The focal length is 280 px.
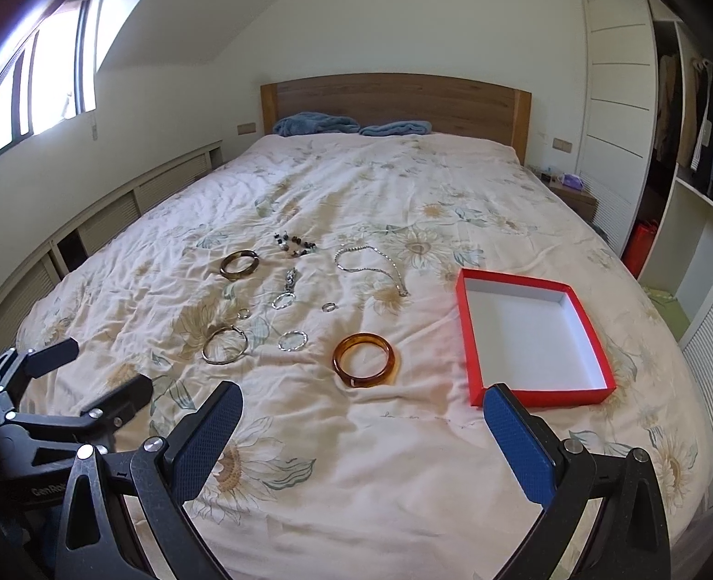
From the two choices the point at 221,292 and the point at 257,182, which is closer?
the point at 221,292

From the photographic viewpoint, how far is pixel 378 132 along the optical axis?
1.406 meters

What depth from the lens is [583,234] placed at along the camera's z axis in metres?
0.595

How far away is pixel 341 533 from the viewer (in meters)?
0.167

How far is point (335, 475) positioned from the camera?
0.217 metres

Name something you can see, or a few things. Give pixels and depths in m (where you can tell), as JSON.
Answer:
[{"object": "amber bangle", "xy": [363, 359]}, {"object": "beaded strand", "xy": [297, 241]}, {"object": "floral bedspread", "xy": [356, 449], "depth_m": 0.240}, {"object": "dark tortoiseshell bangle", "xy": [239, 265]}, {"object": "small twisted silver ring", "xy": [292, 341]}, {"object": "large thin silver hoop", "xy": [225, 345]}]

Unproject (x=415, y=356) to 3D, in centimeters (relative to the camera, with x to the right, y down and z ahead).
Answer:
(7.2, 8.0, 33.3)

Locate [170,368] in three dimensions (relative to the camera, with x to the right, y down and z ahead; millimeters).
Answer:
(-244, 99, 302)

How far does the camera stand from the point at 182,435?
0.218 ft

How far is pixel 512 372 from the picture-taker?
0.304m

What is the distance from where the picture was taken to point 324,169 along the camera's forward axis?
1014mm

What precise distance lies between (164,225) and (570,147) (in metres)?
2.438

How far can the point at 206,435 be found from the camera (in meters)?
0.073

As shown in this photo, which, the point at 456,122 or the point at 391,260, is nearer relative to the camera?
the point at 391,260

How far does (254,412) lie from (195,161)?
83.33 inches

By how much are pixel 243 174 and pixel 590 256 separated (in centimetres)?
126.2

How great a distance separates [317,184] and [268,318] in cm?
62.7

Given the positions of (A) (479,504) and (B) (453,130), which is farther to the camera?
(B) (453,130)
